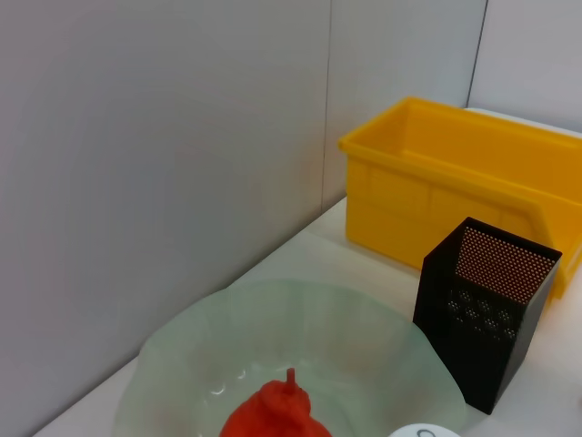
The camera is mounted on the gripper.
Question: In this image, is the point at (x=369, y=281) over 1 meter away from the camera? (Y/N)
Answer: N

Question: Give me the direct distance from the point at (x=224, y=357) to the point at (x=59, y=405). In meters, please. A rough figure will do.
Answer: 0.13

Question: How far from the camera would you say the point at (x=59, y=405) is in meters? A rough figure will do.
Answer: 0.42

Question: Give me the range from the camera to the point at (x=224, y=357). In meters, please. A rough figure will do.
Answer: 0.43

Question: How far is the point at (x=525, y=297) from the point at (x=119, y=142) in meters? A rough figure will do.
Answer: 0.32

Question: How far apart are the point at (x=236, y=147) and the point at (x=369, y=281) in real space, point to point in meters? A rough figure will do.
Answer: 0.18

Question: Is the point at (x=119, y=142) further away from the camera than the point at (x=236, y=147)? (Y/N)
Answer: N

